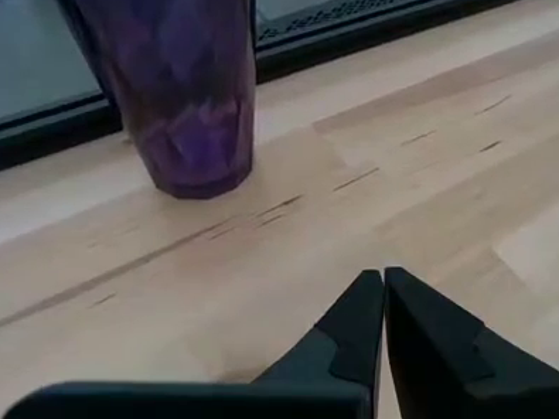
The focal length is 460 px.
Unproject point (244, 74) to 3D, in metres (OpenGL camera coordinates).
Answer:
(-0.016, 0.063, -0.219)

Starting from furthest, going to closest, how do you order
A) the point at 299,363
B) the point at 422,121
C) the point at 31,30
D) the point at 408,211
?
the point at 31,30 > the point at 422,121 > the point at 408,211 > the point at 299,363

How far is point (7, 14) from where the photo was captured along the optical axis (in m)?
2.11

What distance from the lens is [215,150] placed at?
0.24m

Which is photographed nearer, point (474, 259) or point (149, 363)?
point (149, 363)

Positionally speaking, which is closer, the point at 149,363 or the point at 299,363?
the point at 299,363

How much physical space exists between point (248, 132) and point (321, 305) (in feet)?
0.33

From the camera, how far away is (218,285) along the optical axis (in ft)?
0.76

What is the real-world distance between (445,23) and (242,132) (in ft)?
0.77

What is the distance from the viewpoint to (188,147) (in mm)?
233

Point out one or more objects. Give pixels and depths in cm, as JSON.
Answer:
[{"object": "purple cup", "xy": [174, 81], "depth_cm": 19.9}]

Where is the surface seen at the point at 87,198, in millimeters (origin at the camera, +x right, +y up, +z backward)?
(-106, 6, -271)

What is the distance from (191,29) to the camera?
0.18 m

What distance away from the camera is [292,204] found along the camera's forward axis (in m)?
0.26

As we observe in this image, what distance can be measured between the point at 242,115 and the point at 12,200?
0.460 feet

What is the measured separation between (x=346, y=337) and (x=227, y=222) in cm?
19.1

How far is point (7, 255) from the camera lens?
0.25 m

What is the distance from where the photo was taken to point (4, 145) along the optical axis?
282mm
